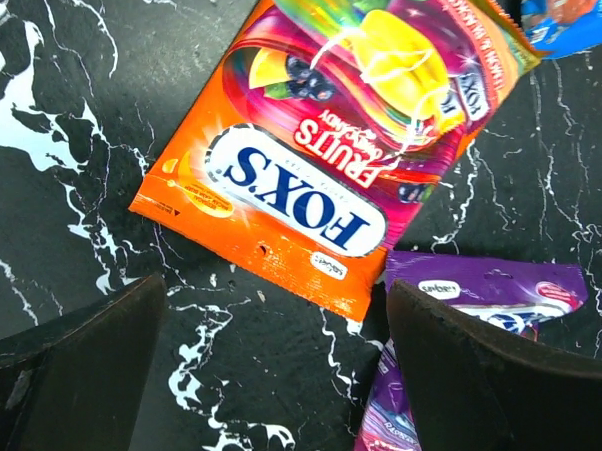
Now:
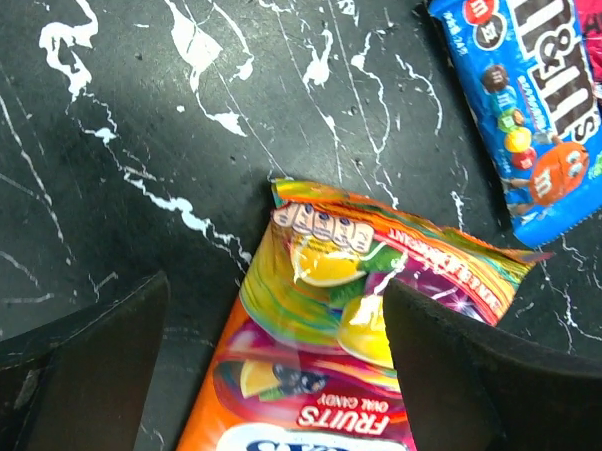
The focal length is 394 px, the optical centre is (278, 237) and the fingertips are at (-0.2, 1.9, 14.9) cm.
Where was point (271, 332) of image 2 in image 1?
[293, 17]
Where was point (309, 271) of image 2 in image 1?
out of view
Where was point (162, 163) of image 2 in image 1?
out of view
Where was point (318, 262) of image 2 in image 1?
out of view
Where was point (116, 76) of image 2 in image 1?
out of view
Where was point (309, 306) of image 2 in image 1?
out of view
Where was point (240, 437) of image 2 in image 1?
[235, 138]
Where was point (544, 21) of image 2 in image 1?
out of view
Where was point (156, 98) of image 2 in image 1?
out of view
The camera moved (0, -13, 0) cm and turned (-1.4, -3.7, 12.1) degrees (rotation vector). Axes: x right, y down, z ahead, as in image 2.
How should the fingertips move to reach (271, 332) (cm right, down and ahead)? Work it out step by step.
Same point in image 1: (293, 17)
Lens distortion: small
Corrected for the turn = (293, 17) rotated by (1.4, 3.7, -12.1) degrees = (270, 3)
Disparity in y = 3 - 332 = -329 px
Pixels from centre = 3 - 237 = -234 px
Depth = (focal length * move down - pixels from centre * move ahead) / disparity = (394 * (-13) - (-234) * 0) / (-329) = (-5122 - 0) / (-329) = -5122 / (-329) = 15.6 cm
Right of the camera = (x - centre x) * depth / focal length = (271 - 278) * 15.6 / 394 = -0.3 cm
Down from the camera = (y - centre y) * depth / focal length = (332 - 237) * 15.6 / 394 = 3.8 cm
Offset = (right, down, depth) - fingertips = (-0.3, 3.8, 15.6) - (-0.2, 1.9, 14.9) = (-0.1, 1.9, 0.7) cm
Between the fingers? maybe
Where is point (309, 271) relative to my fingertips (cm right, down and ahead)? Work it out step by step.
Same point in image 1: out of view, so can't triangulate
Estimated depth ≈ 14.9 cm
Right of the camera = (x - centre x) * depth / focal length = (309 - 278) * 14.9 / 394 = 1.2 cm
Down from the camera = (y - centre y) * depth / focal length = (271 - 237) * 14.9 / 394 = 1.3 cm
Offset = (right, down, depth) - fingertips = (1.2, 1.3, 14.9) - (-0.2, 1.9, 14.9) = (1.4, -0.6, 0.0) cm
Between the fingers? yes
